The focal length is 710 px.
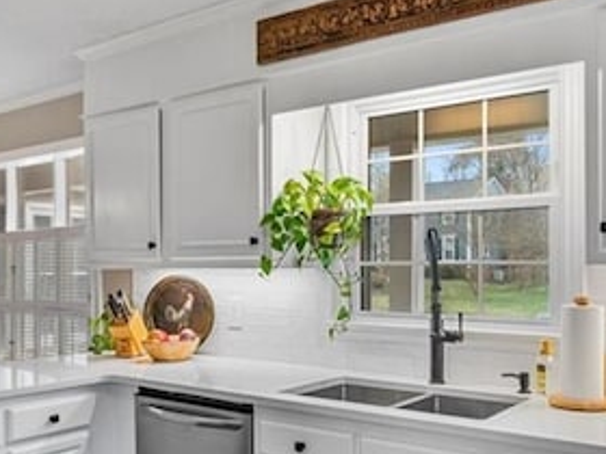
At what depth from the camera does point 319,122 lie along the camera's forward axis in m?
3.10

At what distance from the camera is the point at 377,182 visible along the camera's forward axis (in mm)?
3022

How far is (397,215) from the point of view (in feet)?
9.64

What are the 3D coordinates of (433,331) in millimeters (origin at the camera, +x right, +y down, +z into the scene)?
(480, 387, 2552)

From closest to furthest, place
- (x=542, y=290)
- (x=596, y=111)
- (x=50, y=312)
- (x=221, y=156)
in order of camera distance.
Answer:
1. (x=596, y=111)
2. (x=542, y=290)
3. (x=221, y=156)
4. (x=50, y=312)

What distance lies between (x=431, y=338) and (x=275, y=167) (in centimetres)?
96

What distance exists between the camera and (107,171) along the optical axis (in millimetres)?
3640

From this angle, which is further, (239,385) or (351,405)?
(239,385)

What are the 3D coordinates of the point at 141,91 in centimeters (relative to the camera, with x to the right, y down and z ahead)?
(-77, -64, 352)

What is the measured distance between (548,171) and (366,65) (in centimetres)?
78

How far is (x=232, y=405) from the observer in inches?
97.9

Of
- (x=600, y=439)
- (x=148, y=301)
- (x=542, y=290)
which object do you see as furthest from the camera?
(x=148, y=301)

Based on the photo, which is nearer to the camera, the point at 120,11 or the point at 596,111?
the point at 596,111

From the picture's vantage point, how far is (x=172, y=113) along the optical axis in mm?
3348

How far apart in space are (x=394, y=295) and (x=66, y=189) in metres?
2.66

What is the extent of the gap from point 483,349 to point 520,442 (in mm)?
780

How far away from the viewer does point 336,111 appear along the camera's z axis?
3.07 m

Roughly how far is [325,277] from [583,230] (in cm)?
109

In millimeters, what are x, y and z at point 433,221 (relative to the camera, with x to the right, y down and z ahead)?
(534, -16, 2879)

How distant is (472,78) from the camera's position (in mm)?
2460

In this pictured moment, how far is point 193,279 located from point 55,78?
1.75 metres

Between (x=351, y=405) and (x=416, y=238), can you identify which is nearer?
(x=351, y=405)

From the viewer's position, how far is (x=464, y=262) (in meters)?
2.77
